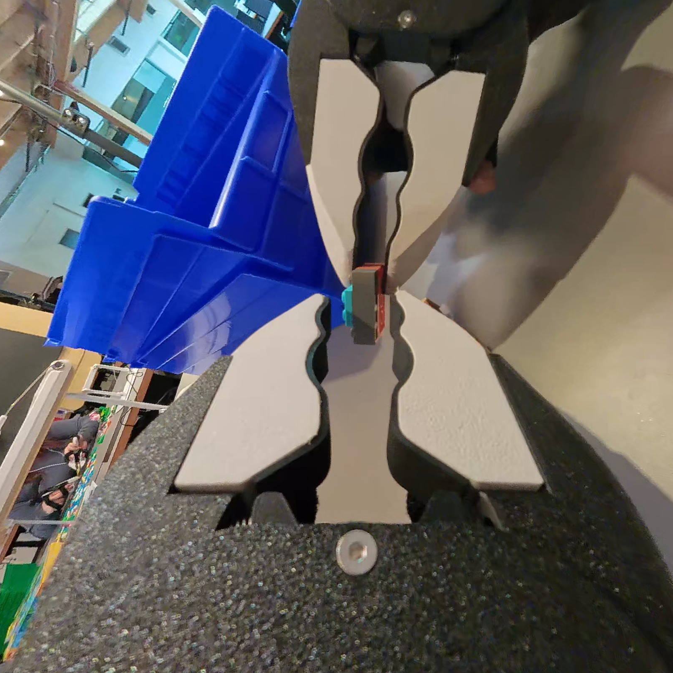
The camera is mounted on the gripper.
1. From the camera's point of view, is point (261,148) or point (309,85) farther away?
point (261,148)
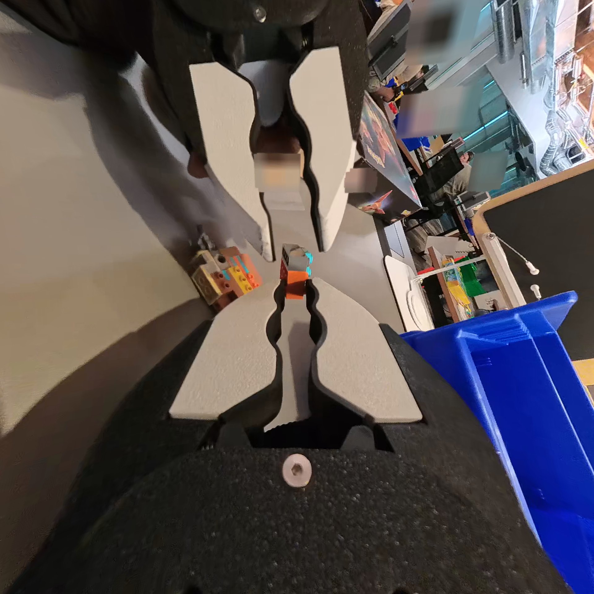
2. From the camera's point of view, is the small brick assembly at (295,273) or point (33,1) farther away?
point (33,1)
